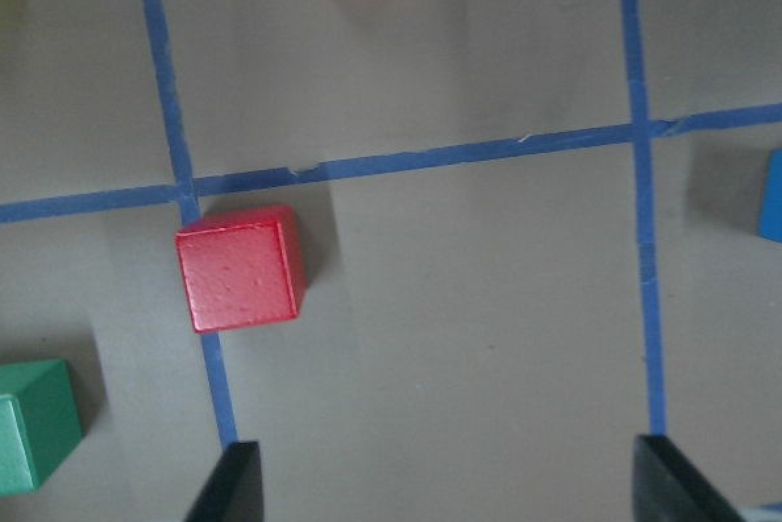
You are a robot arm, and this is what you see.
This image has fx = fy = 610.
Estimate the distance from the fingertips to the red block @ (238, 257). -> 0.150 m
